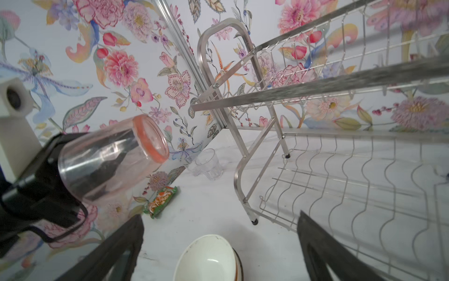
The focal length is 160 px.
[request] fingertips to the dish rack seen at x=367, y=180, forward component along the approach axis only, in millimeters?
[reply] roughly 208 mm
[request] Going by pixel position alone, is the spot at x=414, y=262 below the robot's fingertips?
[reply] yes
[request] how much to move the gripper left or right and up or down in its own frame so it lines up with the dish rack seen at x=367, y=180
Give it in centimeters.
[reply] right 34.2 cm / down 16.4 cm
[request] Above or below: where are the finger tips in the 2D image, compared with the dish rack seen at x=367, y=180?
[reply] below
